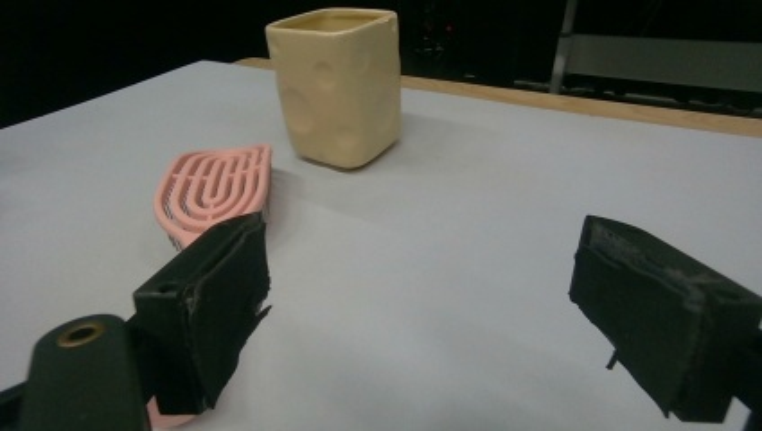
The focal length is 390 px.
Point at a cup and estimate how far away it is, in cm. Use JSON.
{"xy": [331, 45], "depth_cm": 26.3}
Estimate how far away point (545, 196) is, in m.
0.28
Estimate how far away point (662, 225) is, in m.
0.25
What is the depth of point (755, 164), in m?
0.29
